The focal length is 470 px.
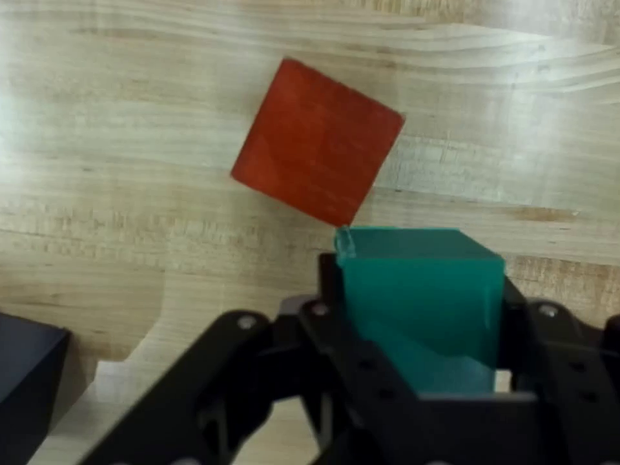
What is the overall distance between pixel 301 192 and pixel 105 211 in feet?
0.36

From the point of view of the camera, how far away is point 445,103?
0.730 feet

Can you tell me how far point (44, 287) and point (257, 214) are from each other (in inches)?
4.47

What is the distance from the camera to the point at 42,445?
26.7cm

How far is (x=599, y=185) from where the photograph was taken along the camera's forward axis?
235 millimetres

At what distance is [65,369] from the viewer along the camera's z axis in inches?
10.00

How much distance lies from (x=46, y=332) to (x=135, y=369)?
0.156 ft

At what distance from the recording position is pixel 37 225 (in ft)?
0.76

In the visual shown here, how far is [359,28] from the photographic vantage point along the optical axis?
0.699 feet

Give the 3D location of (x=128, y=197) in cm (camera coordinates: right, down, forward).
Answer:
(-8.7, -1.7, 23.0)

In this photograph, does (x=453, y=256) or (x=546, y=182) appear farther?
(x=546, y=182)

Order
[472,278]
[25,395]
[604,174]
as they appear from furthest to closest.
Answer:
[604,174] → [25,395] → [472,278]

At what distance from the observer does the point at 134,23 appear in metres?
0.21

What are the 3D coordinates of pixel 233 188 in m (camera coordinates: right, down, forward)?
(-0.037, -0.021, 0.230)

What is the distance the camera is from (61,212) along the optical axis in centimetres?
23.1

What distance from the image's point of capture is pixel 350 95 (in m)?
0.17

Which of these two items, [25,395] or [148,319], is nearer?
[25,395]

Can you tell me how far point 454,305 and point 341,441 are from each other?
0.07 m

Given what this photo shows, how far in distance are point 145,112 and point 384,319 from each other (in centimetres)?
15.0

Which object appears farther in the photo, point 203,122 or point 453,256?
point 203,122

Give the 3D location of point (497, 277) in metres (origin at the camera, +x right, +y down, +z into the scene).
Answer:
(0.056, 0.013, 0.139)

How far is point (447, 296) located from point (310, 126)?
7.7cm

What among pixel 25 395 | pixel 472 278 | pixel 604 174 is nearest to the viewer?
pixel 472 278
